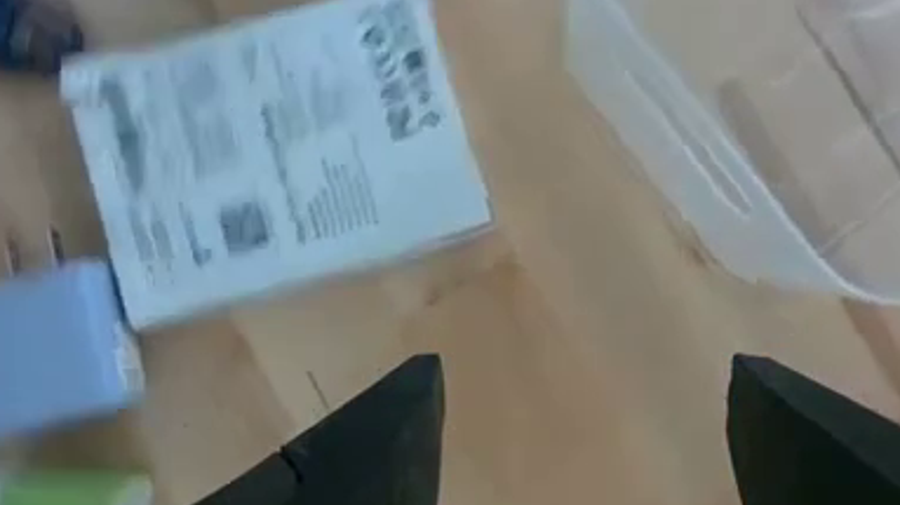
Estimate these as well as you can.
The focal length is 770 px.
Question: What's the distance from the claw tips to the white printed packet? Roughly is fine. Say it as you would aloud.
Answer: sixteen centimetres

